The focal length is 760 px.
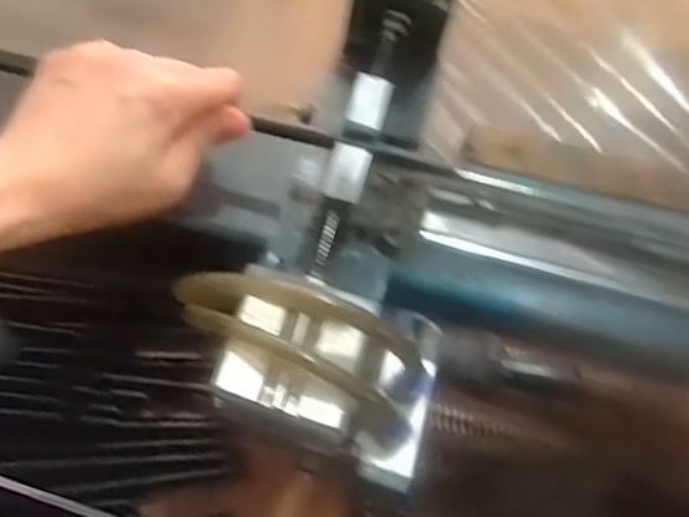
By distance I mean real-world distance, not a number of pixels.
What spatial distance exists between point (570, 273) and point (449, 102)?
148 mm

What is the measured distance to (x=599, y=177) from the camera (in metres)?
0.510

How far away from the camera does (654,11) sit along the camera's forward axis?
60.7 cm

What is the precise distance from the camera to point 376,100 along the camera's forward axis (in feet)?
1.184

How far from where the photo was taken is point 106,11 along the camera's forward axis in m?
0.649

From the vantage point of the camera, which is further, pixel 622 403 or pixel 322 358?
pixel 622 403

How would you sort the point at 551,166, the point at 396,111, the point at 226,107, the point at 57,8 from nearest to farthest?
the point at 226,107 < the point at 396,111 < the point at 551,166 < the point at 57,8

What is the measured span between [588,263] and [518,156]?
98mm

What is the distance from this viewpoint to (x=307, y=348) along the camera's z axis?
0.299m

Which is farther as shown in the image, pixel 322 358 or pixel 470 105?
pixel 470 105

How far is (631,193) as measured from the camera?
50.6 cm

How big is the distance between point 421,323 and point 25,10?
503mm

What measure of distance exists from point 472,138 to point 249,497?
273 millimetres

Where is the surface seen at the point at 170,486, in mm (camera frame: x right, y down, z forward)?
(-96, 126, 417)

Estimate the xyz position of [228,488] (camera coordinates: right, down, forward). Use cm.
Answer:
(-6.5, 12.8, 42.3)

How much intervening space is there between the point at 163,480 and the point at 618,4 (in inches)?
19.55

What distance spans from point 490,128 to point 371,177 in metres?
0.144

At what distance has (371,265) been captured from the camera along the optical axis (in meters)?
0.379

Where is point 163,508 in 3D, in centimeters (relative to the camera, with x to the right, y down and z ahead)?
(-9.9, 13.7, 41.4)

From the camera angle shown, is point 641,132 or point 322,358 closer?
point 322,358

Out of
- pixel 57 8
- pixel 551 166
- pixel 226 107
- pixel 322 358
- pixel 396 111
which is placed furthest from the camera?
pixel 57 8

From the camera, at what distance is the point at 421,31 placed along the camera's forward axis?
0.403 metres

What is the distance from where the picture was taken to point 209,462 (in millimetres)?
425
